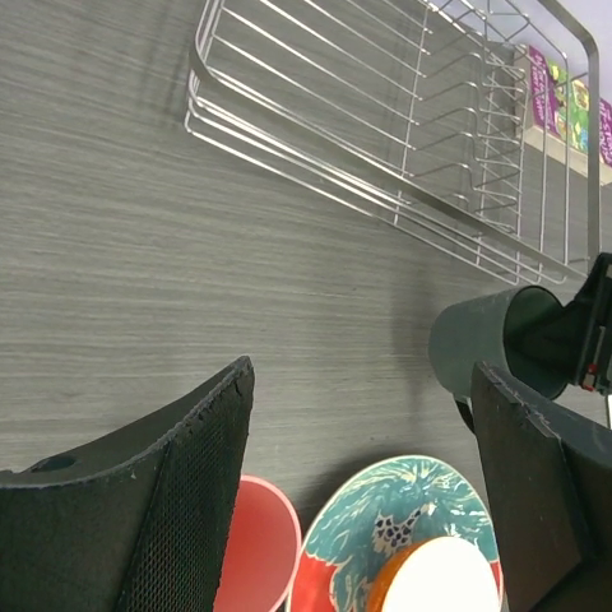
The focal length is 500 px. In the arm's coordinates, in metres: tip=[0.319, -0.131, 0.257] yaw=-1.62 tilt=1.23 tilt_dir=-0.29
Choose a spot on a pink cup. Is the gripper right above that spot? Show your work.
Pink cup: pixel (263, 553)
Spot straight below the gripper: (168, 414)
Offset right in the picture ≈ 0.040 m
Offset up in the picture ≈ -0.080 m
Picture right, in the arm's axes = (cos(yaw), sin(yaw)) = (cos(-1.62), sin(-1.62)) = (-0.049, -0.999)
Picture up, in the arm's axes = (-sin(yaw), cos(yaw)) = (0.999, -0.049)
Move = offset right · picture right + offset up · picture up = 0.040 · (-0.049, -0.999) + (-0.080) · (0.999, -0.049) = (-0.082, -0.036) m
Goal = tip + move = (0.319, -0.131) + (-0.082, -0.036) = (0.237, -0.167) m
Length of the move = √((-0.082)² + (-0.036)²) = 0.090 m
Lined up (within 0.02 m)? 0.090 ≥ 0.02, so no
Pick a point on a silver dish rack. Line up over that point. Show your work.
Silver dish rack: pixel (386, 105)
Spot straight below the gripper: (168, 414)
Offset right in the picture ≈ 0.177 m
Offset up in the picture ≈ 0.317 m
Picture right, in the arm's axes = (cos(yaw), sin(yaw)) = (cos(-1.62), sin(-1.62)) = (-0.049, -0.999)
Picture up, in the arm's axes = (-sin(yaw), cos(yaw)) = (0.999, -0.049)
Move = offset right · picture right + offset up · picture up = 0.177 · (-0.049, -0.999) + 0.317 · (0.999, -0.049) = (0.308, -0.192) m
Goal = tip + move = (0.319, -0.131) + (0.308, -0.192) = (0.627, -0.323) m
Length of the move = √(0.308² + (-0.192)²) = 0.363 m
Lined up already (within 0.02 m)? 0.363 ≥ 0.02, so no
